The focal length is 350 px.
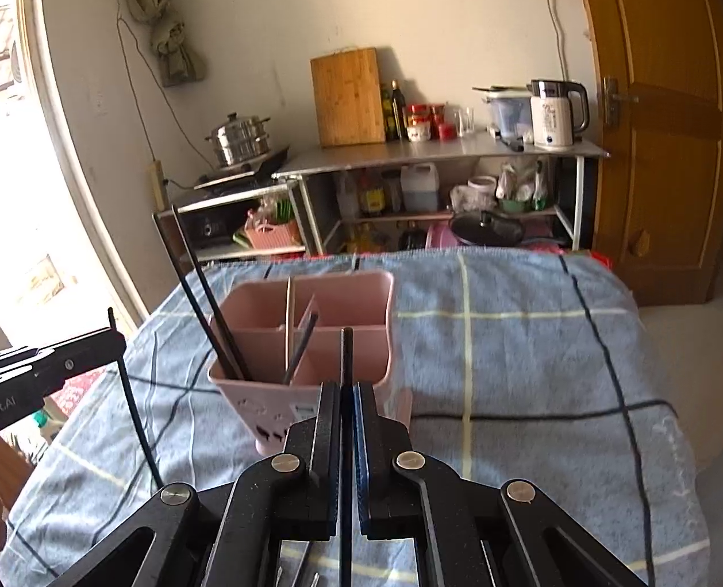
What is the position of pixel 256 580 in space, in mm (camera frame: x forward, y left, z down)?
(43, 17, 49)

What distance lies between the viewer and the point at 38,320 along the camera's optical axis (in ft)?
8.145

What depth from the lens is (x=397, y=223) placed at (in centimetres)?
164.6

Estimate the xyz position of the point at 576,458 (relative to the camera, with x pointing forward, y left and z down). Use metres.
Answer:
(0.238, -0.187, 0.139)

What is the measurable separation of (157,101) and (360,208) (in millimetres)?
1136

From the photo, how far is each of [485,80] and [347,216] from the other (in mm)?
894

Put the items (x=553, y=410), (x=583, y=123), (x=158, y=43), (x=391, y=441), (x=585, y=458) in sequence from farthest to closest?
(x=158, y=43)
(x=583, y=123)
(x=553, y=410)
(x=585, y=458)
(x=391, y=441)

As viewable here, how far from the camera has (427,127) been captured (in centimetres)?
131.5

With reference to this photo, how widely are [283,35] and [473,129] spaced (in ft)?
3.191

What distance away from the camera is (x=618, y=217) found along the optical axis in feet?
3.637

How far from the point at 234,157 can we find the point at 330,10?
0.815 meters

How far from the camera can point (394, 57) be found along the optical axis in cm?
128.8

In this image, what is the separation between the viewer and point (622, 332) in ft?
1.116

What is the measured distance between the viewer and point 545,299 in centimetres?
42.4

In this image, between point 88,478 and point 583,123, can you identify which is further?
point 583,123

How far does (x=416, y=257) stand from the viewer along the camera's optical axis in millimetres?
563

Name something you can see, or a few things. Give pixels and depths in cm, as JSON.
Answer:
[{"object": "pink basket", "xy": [374, 313], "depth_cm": 29.5}]

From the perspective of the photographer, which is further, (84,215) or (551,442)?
(84,215)
